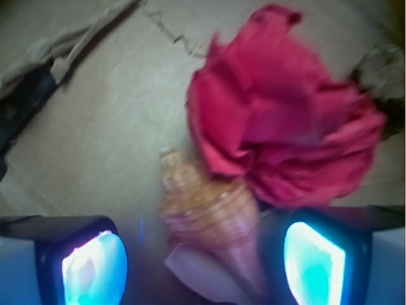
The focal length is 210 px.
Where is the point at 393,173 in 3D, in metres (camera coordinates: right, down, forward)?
(0.096, 0.009, 0.091)

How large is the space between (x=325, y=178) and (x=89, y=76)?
0.317 ft

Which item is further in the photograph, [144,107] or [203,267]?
[144,107]

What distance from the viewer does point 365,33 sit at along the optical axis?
0.097m

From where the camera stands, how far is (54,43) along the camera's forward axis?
7.5cm

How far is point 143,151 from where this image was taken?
3.37 inches

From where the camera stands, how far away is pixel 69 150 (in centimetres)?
8.5

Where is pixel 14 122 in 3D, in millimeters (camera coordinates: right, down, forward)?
(-73, -13, 80)

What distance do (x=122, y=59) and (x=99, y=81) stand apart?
1.4cm

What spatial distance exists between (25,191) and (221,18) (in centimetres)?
11.4

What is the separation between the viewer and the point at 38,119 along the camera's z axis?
0.085 meters

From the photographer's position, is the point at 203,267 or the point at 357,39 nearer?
the point at 203,267

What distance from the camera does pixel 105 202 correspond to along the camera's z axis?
83mm

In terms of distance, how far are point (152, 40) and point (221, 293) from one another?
0.103 metres

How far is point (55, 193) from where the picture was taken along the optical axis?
0.083 meters

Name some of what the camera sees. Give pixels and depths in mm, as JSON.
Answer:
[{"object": "red cloth", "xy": [285, 127], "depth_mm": 43}, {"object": "shell", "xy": [212, 219], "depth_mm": 56}]

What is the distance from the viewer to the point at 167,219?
0.060 m
